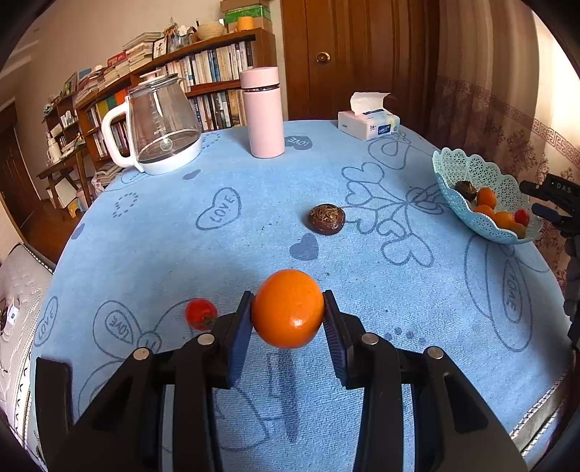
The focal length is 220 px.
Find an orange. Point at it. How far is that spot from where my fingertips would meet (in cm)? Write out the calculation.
Where the fingertips would meet: at (287, 297), depth ≈ 13.1 cm
Orange: at (289, 302), depth ≈ 9.8 cm
Ahead = object depth - fingertip depth = 9.8 - 13.1 = -3.3 cm
Right of the fingertips ≈ 0.1 cm
Down from the fingertips ≈ -0.6 cm
Distance = √(ahead² + right² + down²) = √((-3.3)² + 0.1² + (-0.6)²) = 3.4 cm
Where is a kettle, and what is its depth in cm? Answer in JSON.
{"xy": [164, 133], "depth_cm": 33.5}
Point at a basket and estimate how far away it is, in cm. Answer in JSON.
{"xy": [452, 166], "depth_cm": 29.3}
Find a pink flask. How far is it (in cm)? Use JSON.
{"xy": [260, 82], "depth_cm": 27.9}
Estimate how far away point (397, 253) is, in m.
0.214
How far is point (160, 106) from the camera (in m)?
0.309
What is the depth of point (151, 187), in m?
0.329
